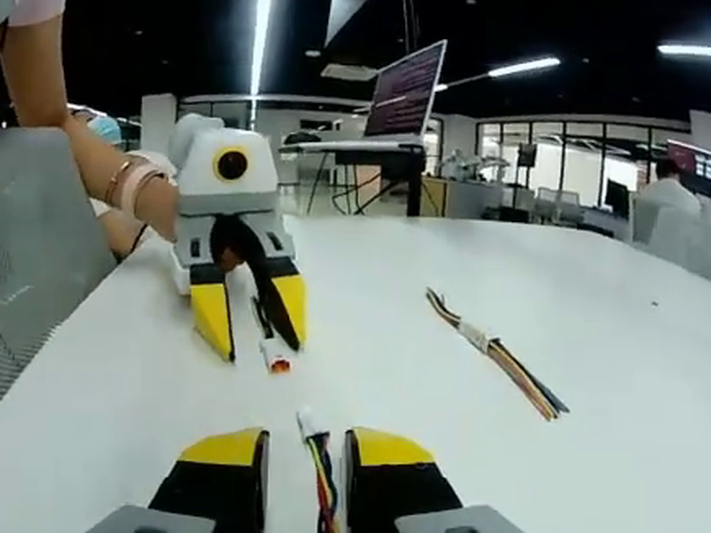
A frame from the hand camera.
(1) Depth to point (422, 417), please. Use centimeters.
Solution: 14.0 cm.
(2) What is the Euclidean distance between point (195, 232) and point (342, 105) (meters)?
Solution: 6.128 m.
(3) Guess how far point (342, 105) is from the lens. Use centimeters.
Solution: 567.4 cm.
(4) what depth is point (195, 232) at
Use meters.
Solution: 0.237 m.
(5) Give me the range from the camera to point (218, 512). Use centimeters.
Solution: 5.9 cm.
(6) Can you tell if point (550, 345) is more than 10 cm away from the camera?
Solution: Yes.
